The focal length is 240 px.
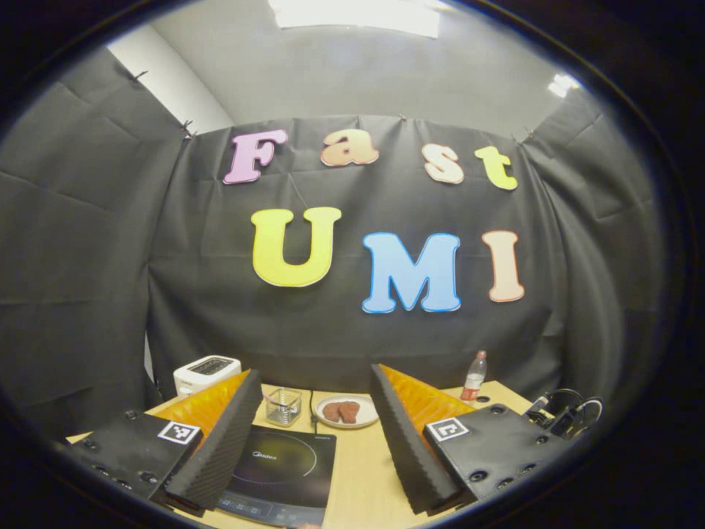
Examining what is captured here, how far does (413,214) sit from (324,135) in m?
0.59

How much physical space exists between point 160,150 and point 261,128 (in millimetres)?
575

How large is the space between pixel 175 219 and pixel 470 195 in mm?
1340

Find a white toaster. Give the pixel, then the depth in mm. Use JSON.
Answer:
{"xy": [205, 371], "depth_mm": 498}

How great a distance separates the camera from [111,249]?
0.55 meters

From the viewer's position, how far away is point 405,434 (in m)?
0.07

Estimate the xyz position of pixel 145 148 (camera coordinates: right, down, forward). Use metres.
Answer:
(-0.970, -0.674, 0.669)

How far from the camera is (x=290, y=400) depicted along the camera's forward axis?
0.56 meters

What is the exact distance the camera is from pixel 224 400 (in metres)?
0.09

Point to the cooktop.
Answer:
(288, 466)

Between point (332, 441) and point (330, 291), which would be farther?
point (330, 291)

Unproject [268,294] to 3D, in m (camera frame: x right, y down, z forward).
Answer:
(-0.307, 0.125, 0.816)

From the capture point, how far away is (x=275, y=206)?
876 mm

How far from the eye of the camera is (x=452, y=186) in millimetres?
921

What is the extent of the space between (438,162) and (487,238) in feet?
1.44

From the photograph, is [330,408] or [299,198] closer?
[330,408]

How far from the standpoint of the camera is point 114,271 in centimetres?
56.1

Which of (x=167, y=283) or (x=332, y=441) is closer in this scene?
(x=332, y=441)

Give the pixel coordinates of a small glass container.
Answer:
(283, 405)

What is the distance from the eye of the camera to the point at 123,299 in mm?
586
